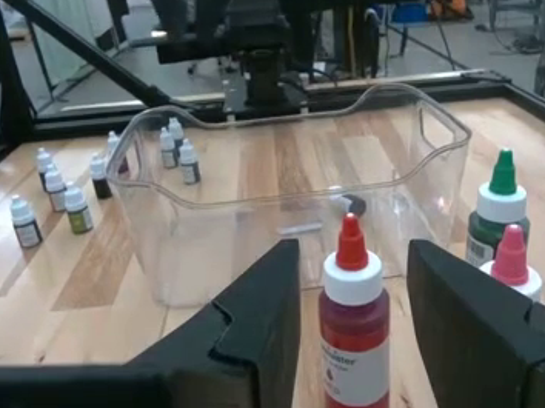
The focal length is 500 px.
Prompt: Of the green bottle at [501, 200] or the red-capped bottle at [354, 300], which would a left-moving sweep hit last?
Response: the red-capped bottle

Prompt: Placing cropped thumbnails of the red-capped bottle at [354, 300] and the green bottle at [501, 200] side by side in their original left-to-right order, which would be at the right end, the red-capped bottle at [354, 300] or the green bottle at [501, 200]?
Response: the green bottle

